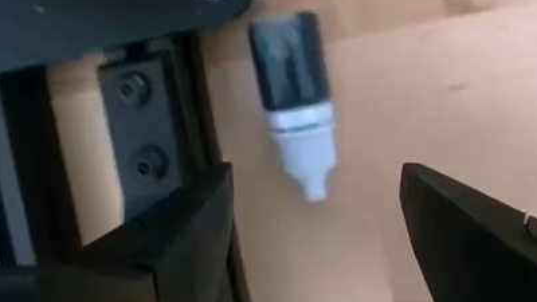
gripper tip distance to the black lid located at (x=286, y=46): 1.4 in
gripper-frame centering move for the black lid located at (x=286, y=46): left 0.3 in / up 1.3 in
